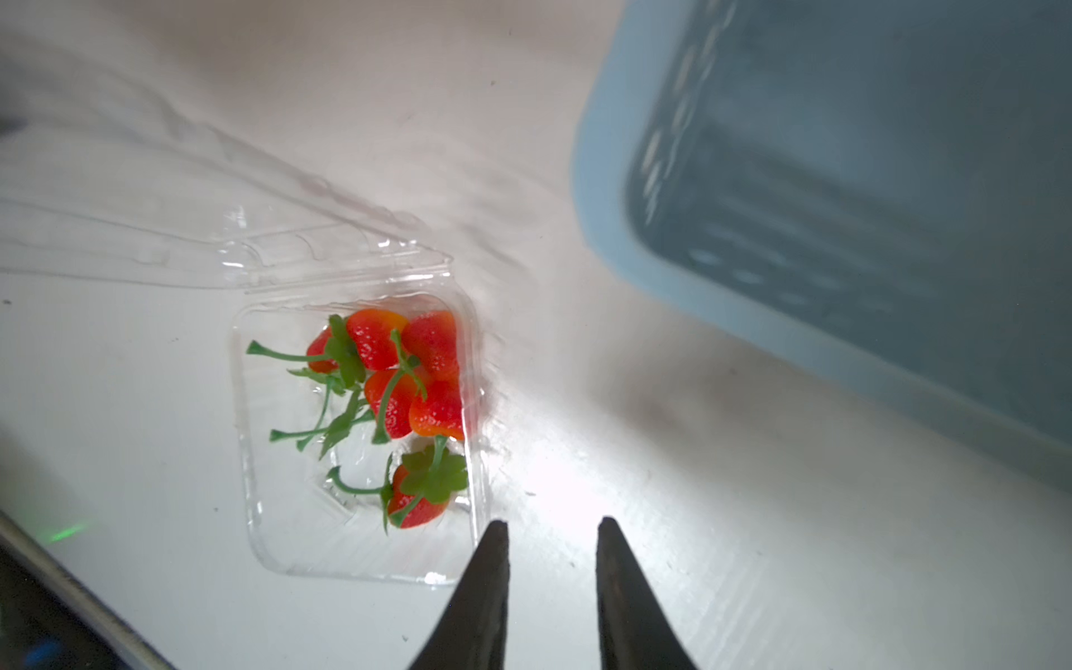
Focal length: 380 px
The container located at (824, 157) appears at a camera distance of 12.7 cm.
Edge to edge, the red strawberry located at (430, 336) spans 2.1 cm.
